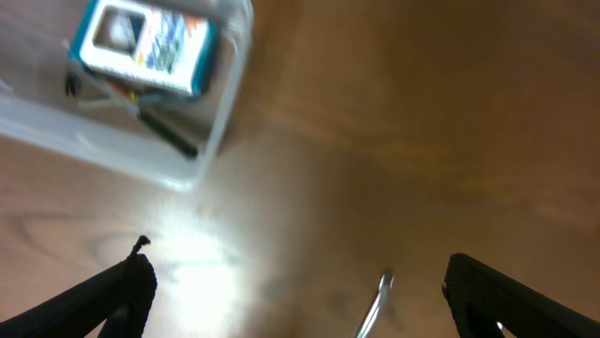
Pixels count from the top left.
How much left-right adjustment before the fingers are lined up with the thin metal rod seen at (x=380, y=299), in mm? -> 112 millimeters right.
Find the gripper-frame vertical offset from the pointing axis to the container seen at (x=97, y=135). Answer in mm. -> 48 millimeters down.
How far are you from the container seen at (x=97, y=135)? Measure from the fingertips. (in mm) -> ~379 millimeters.
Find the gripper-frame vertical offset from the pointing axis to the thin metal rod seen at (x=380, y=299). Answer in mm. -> 264 millimeters down.
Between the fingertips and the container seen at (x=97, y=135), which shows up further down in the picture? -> The fingertips.
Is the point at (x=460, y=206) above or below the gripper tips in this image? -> Above.
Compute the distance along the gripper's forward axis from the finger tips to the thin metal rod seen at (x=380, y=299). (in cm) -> ~23.2 centimeters.
